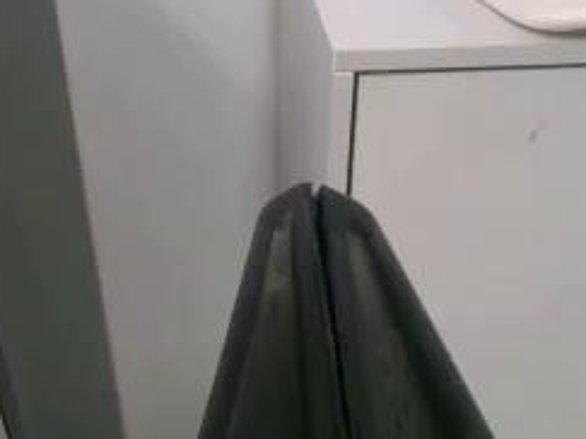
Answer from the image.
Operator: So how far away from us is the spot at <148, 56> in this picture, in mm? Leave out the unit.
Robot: 601
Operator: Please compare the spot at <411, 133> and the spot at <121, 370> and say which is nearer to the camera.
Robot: spot at <411, 133>
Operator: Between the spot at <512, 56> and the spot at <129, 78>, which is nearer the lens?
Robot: spot at <512, 56>
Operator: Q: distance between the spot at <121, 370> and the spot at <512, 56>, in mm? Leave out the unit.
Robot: 547
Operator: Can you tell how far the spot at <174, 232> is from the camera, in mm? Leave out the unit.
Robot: 691
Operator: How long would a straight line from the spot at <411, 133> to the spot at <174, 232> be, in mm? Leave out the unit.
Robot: 356
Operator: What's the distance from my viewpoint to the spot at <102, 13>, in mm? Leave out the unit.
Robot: 580
